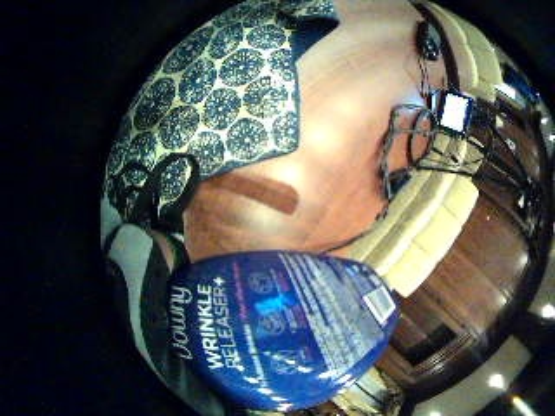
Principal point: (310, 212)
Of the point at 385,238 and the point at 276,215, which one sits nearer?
the point at 276,215

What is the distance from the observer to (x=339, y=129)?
165mm

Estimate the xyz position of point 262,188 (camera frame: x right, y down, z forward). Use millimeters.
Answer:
(-61, -32, 162)

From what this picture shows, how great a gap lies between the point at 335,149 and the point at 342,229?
17.4 cm

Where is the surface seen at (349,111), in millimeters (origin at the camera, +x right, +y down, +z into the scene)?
(56, -146, 155)

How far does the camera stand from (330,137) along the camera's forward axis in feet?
0.547

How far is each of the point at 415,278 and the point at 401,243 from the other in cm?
85.4

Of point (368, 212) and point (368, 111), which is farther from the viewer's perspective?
point (368, 212)

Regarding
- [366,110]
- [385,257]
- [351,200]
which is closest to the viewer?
[366,110]

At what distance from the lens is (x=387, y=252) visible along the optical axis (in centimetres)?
77.4

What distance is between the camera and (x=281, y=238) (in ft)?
0.722

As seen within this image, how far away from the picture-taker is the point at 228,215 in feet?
0.510

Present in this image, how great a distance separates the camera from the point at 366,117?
0.172 m

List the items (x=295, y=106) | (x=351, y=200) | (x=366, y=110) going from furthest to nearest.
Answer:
(x=351, y=200)
(x=366, y=110)
(x=295, y=106)

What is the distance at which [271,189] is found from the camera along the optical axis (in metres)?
0.168

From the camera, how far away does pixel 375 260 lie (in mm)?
793

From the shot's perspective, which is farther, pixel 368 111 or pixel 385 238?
pixel 385 238

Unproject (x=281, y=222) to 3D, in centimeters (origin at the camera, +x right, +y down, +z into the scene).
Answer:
(-4.5, 1.6, 20.3)

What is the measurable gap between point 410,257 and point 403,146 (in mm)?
1396

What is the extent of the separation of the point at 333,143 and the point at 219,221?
193 millimetres

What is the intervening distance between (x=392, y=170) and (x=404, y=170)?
0.048m

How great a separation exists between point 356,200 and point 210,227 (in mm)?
260

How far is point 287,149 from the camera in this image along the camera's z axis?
0.453 feet
